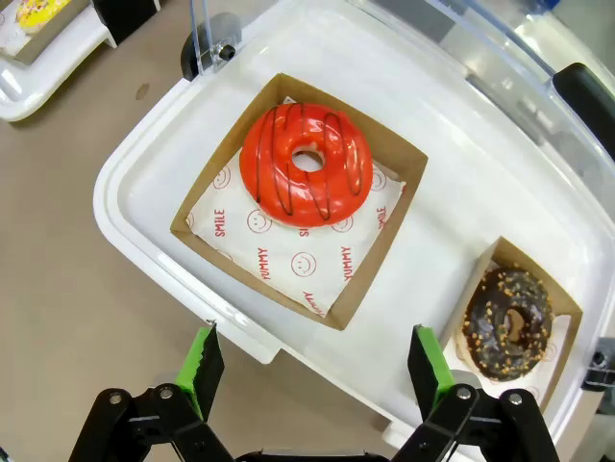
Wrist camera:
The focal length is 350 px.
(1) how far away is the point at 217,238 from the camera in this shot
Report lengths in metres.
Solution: 0.238
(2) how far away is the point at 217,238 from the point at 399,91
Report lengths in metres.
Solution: 0.198
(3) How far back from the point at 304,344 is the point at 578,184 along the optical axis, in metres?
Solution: 0.052
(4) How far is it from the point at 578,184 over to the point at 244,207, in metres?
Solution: 0.339
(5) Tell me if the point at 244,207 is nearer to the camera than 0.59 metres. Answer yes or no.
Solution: yes
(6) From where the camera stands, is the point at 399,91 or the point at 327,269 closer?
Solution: point at 327,269
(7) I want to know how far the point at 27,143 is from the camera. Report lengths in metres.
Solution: 0.235
